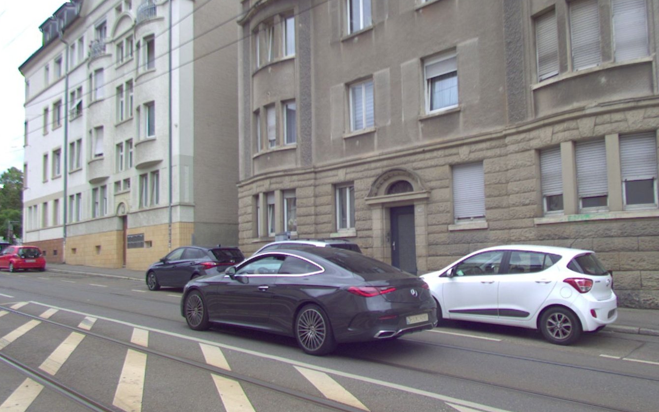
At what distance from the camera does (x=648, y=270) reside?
9.60 m

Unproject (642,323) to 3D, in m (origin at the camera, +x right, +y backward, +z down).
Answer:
(5.60, -8.42, 2.04)

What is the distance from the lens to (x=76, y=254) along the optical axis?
3085cm

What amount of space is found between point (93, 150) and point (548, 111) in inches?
1008

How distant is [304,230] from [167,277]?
4662mm

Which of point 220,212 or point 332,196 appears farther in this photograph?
point 220,212

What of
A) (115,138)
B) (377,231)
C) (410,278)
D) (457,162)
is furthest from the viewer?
(115,138)

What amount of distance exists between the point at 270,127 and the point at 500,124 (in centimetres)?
917

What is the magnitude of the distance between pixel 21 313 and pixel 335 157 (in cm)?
968

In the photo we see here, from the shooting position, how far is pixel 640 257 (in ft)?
31.8

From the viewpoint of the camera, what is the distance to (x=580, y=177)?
10.8 metres

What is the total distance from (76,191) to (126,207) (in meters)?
7.45

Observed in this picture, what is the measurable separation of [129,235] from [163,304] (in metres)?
14.3

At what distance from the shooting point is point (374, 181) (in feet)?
49.3

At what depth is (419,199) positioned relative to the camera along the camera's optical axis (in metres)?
13.9

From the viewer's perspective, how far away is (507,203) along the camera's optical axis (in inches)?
480

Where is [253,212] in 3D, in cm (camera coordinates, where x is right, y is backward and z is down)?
(-293, -1919, 26)

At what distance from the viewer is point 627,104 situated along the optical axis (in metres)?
10.0

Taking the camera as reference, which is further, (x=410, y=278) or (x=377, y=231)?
(x=377, y=231)

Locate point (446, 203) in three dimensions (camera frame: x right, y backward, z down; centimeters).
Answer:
(327, -1344, -8)

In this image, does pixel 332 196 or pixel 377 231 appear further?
pixel 332 196

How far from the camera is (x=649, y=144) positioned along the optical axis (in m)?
9.99

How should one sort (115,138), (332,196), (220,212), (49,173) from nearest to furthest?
(332,196), (220,212), (115,138), (49,173)
